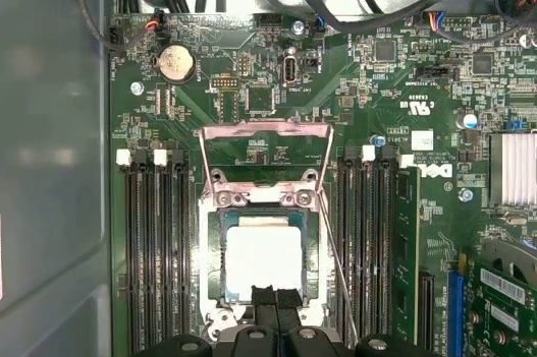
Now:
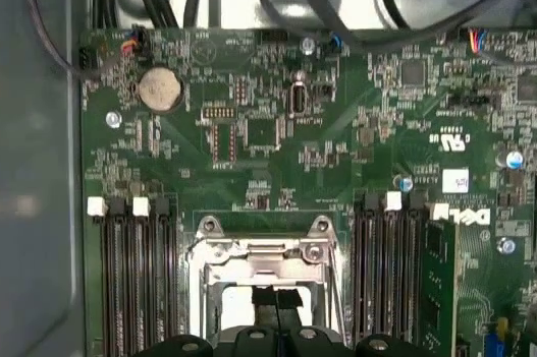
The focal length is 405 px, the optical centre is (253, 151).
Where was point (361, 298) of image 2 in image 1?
[343, 238]
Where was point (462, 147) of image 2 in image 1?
[427, 112]
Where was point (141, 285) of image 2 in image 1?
[158, 226]
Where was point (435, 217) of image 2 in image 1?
[403, 165]
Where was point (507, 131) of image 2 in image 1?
[465, 99]
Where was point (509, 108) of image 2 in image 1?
[467, 79]
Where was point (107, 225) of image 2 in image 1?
[131, 173]
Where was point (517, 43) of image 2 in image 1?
[472, 25]
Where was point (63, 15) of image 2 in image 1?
[97, 1]
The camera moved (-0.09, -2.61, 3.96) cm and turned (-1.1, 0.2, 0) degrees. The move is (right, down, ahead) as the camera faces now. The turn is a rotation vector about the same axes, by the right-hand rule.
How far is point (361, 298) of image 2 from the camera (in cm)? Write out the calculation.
In image 1: (343, 238)
Lens distortion: small
With the camera's turn undone = (343, 238) rotated by (1.1, -0.2, 0) degrees = (341, 230)
Parallax in y = 230 − 298 = -68 px
Pixels from centre = 230 − 151 = 79 px
Depth = (focal length × move down − pixels from centre × move ahead) / parallax = (405 × (-2.61) − 79 × 3.96) / (-68) = (-1057.05 − 312.84) / (-68) = -1369.89 / (-68) = 20.1 cm
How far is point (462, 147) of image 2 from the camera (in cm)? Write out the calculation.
In image 1: (427, 112)
Lens distortion: small
With the camera's turn undone = (427, 112) rotated by (1.1, -0.2, 0) degrees = (426, 104)
Parallax in y = 104 − 147 = -43 px
Pixels from centre = 104 − 151 = -47 px
Depth = (focal length × move down − pixels from centre × move ahead) / parallax = (405 × (-2.61) − (-47) × 3.96) / (-43) = (-1057.05 − (-186.12)) / (-43) = -870.93 / (-43) = 20.3 cm
